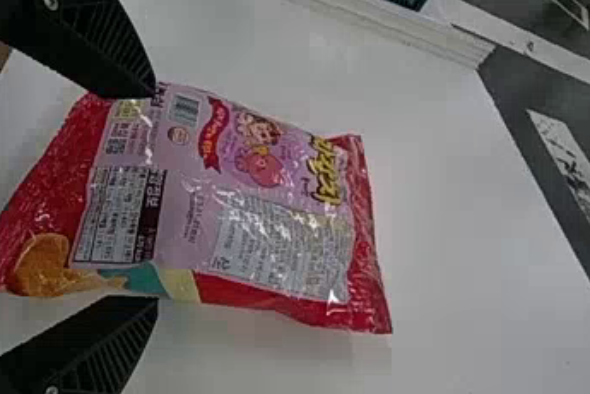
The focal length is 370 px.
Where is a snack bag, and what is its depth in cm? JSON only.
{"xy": [207, 204], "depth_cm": 21.6}
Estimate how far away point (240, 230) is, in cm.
22.1
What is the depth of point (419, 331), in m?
0.30
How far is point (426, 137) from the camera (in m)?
0.45
